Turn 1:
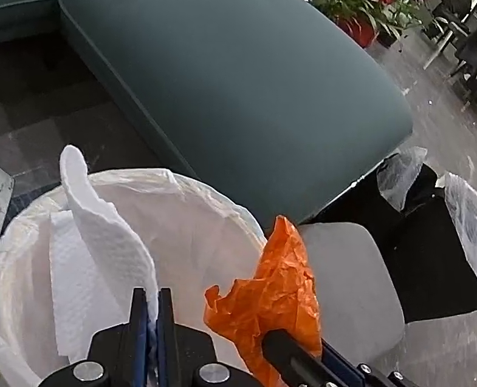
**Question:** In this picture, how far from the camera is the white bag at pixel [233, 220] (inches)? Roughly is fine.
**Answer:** ~14 inches

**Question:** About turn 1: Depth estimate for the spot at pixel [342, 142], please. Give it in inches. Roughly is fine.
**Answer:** ~27 inches

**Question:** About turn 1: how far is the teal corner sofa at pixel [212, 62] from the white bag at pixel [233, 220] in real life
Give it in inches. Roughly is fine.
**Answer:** ~14 inches

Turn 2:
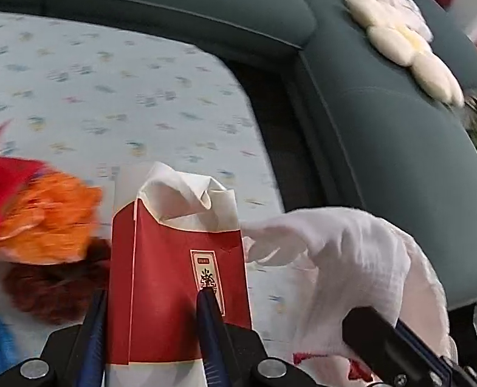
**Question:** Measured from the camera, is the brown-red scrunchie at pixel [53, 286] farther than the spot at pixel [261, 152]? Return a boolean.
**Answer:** False

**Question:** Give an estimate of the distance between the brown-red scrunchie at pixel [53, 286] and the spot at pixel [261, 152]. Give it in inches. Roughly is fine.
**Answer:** ~11 inches

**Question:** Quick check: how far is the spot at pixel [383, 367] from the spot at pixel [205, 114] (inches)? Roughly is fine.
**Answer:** ~14 inches

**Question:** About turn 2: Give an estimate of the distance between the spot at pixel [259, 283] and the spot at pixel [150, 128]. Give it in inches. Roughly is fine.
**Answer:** ~7 inches

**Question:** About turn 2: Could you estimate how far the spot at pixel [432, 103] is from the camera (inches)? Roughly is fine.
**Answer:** ~39 inches

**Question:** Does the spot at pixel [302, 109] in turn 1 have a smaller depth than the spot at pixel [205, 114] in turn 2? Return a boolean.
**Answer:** False

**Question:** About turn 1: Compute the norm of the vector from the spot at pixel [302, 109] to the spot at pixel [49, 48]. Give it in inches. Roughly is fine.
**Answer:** ~33 inches

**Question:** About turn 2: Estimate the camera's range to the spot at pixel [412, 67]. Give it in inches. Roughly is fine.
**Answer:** ~39 inches

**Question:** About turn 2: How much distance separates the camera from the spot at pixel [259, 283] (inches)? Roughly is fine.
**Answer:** ~13 inches

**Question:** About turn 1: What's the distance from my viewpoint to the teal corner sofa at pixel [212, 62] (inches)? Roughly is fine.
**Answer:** ~24 inches

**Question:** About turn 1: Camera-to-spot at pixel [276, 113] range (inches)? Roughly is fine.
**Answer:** ~24 inches

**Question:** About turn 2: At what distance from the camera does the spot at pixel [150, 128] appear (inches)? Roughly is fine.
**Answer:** ~14 inches

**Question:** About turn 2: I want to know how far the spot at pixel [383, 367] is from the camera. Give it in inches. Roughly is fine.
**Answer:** ~5 inches

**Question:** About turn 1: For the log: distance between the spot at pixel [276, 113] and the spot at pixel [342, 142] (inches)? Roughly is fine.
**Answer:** ~6 inches

